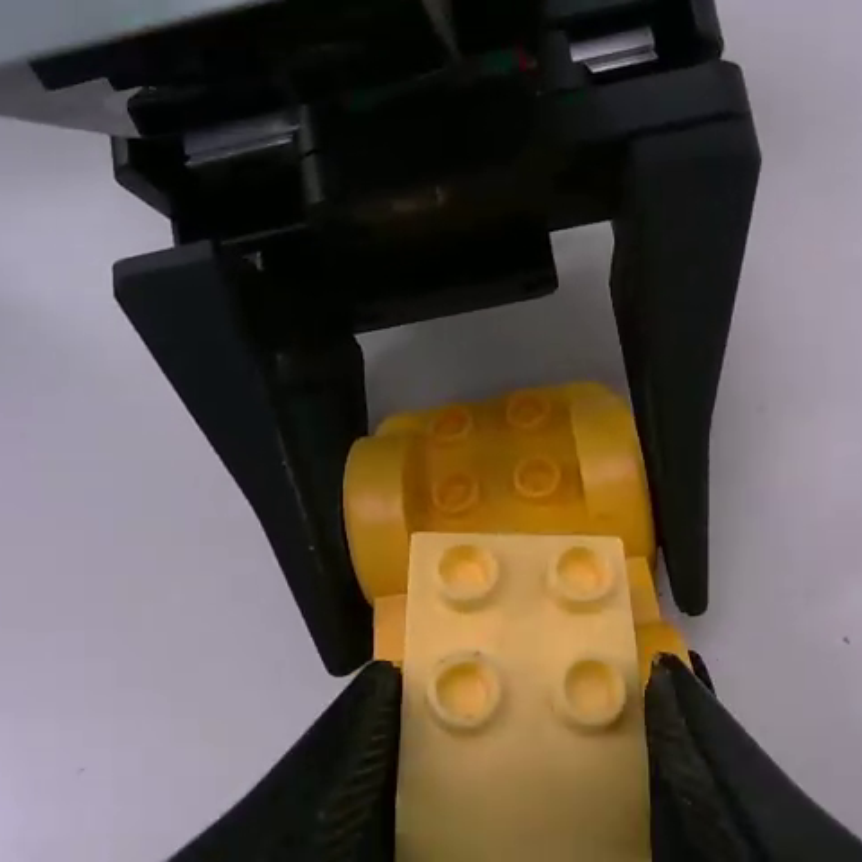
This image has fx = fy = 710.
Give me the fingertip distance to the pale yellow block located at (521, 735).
8 mm

